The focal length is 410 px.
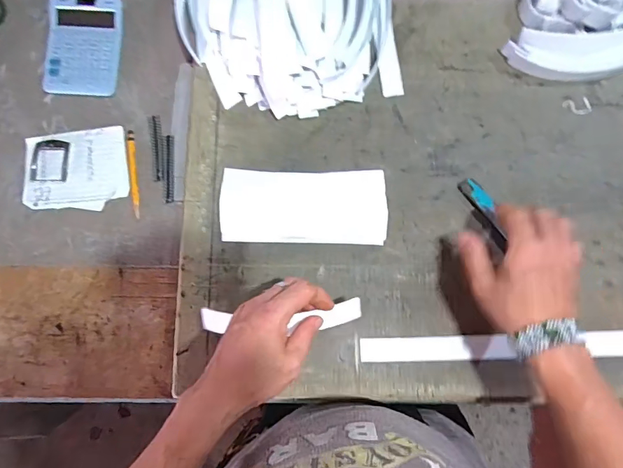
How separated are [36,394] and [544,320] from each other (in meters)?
0.56

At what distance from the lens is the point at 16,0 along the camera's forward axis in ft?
1.91

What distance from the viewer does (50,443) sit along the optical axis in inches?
47.34

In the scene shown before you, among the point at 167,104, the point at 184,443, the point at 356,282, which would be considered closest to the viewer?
the point at 184,443

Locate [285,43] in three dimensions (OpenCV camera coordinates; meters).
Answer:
(-0.029, -0.213, 0.462)

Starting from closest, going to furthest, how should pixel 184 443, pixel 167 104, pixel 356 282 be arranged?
pixel 184 443
pixel 356 282
pixel 167 104

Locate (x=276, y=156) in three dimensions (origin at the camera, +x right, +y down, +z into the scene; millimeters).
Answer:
(-43, -97, 517)

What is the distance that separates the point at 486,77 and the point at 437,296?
0.948 ft

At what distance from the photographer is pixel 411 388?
46.3 cm

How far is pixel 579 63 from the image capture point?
517 mm

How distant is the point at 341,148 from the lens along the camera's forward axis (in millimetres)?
519

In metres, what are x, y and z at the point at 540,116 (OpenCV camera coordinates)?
(0.286, -0.147, 0.518)

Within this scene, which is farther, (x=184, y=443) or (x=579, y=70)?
(x=579, y=70)

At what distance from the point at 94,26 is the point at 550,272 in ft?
2.04

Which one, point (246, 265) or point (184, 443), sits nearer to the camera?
point (184, 443)

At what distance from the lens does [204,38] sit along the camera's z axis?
0.53m

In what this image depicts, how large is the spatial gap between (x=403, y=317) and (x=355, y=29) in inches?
13.71

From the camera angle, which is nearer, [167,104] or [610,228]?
[610,228]

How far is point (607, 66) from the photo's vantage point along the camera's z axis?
20.38 inches

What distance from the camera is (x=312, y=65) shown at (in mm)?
474

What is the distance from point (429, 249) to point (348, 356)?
15.6 centimetres

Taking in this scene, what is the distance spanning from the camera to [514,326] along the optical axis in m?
0.37

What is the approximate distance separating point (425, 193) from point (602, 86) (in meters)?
0.27
